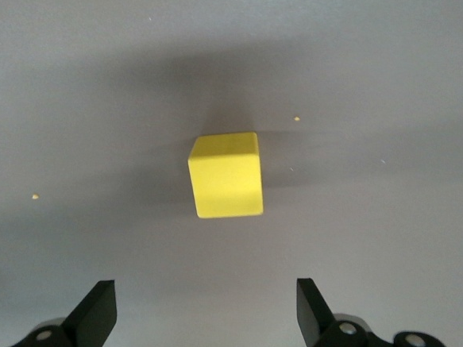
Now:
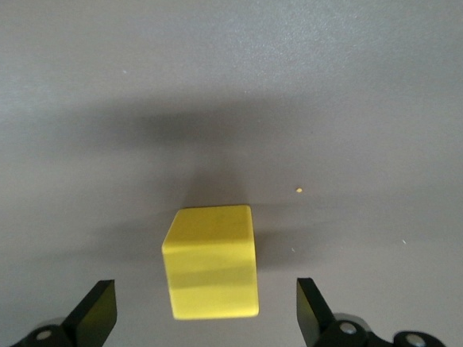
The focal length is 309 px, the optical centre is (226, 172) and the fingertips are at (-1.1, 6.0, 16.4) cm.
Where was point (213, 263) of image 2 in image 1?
[228, 173]
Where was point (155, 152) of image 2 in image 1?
[177, 88]
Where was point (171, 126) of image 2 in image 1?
[190, 66]
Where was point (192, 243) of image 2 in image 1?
[211, 157]
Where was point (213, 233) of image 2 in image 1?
[227, 150]
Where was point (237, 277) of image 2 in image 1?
[246, 184]
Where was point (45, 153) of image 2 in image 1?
[87, 92]
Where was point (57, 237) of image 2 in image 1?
[100, 162]
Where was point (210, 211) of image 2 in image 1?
[223, 136]
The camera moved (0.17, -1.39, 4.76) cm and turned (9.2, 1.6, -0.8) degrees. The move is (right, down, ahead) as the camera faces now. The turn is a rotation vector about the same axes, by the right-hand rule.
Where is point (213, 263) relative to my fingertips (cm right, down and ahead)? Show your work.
Match in image 1: (228, 173)
Lens distortion: small
With the camera's turn undone = (228, 173) rotated by (-9.2, -1.6, 0.8) degrees = (219, 223)
Disparity in y = 223 - 263 = -40 px
Pixels from centre = 223 - 172 = 51 px
Depth = (focal length × move down - pixels from centre × move ahead) / disparity = (309 × (-1.39) - 51 × 4.76) / (-40) = (-429.51 - 242.76) / (-40) = -672.27 / (-40) = 16.8 cm
Right of the camera = (x - centre x) × depth / focal length = (213 - 226) × 16.8 / 309 = -0.7 cm
Down from the camera = (y - centre y) × depth / focal length = (263 - 172) × 16.8 / 309 = 4.9 cm
From the fingertips = (right, down, depth) - fingertips = (-0.7, 4.9, 16.8) - (-1.1, 6.0, 16.4) = (0.4, -1.1, 0.4) cm
Between the fingers? maybe
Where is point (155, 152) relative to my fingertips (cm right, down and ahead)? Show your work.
Match in image 1: (177, 88)
Lens distortion: small
With the camera's turn undone = (177, 88) rotated by (-9.2, -1.6, 0.8) degrees = (171, 139)
Disparity in x = 171 - 155 = 16 px
Pixels from centre = 171 - 226 = -55 px
Depth = (focal length × move right - pixels from centre × move ahead) / disparity = (309 × 0.17 - (-55) × 4.76) / 16 = (52.53 - (-261.8)) / 16 = 314.33 / 16 = 19.6 cm
Right of the camera = (x - centre x) × depth / focal length = (155 - 226) × 19.6 / 309 = -4.5 cm
Down from the camera = (y - centre y) × depth / focal length = (152 - 172) × 19.6 / 309 = -1.3 cm
From the fingertips = (right, down, depth) - fingertips = (-4.5, -1.3, 19.6) - (-1.1, 6.0, 16.4) = (-3.4, -7.3, 3.2) cm
Between the fingers? no
